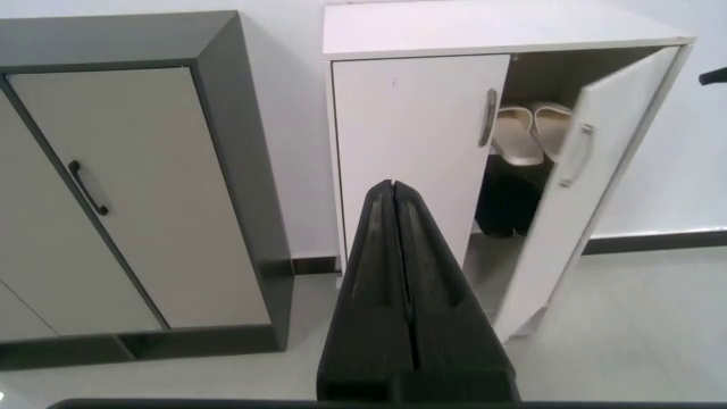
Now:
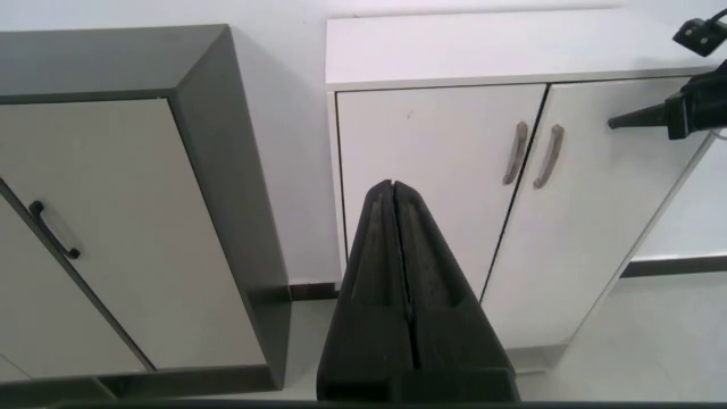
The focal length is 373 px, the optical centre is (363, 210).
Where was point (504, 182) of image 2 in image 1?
[479, 144]
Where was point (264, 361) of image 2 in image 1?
[268, 321]
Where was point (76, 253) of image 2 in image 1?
[105, 210]
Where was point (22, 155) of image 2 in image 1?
[65, 118]
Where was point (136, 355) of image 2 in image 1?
[154, 313]
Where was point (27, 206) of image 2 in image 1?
[66, 164]
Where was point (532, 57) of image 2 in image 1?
[500, 33]
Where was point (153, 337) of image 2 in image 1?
[169, 295]
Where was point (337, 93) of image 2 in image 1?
[333, 63]
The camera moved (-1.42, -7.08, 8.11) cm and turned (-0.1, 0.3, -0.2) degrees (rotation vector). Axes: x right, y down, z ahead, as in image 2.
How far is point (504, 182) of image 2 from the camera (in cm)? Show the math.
Match in image 1: (479, 144)
Lens distortion: small
With the camera's turn undone = (479, 144) rotated by (0.1, -0.3, 0.2) degrees = (477, 144)
Shift in y = 144 - 182 = -38 px
Pixels from centre = 144 - 210 = -66 px
Depth = (focal length * move down - pixels from centre * move ahead) / shift = (373 * (-7.08) - (-66) * 8.11) / (-38) = (-2640.84 - (-535.26)) / (-38) = -2105.58 / (-38) = 55.4 cm
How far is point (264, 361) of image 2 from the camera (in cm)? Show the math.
Match in image 1: (268, 321)
Lens distortion: small
With the camera's turn undone = (268, 321) rotated by (0.1, -0.3, 0.2) degrees = (266, 320)
Shift in y = 320 - 361 = -41 px
Pixels from centre = 320 - 210 = 110 px
Depth = (focal length * move down - pixels from centre * move ahead) / shift = (373 * (-7.08) - 110 * 8.11) / (-41) = (-2640.84 - 892.1) / (-41) = -3532.94 / (-41) = 86.2 cm
